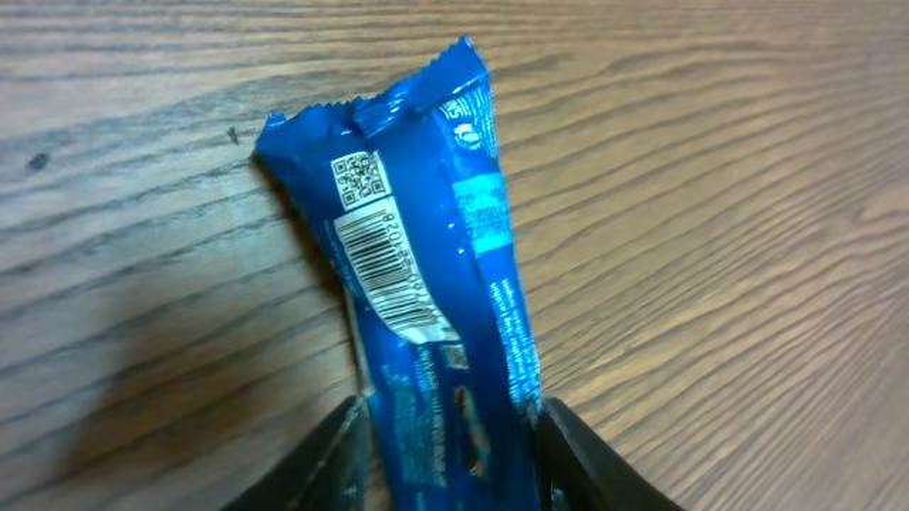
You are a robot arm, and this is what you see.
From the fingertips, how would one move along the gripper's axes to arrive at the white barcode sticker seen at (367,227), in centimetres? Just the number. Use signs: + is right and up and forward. -1.8, 3.3, 2.4
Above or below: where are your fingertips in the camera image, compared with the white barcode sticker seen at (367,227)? below
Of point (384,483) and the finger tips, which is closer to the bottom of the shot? point (384,483)
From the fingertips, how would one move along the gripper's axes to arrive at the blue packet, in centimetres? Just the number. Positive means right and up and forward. -1.4, 4.8, 2.7
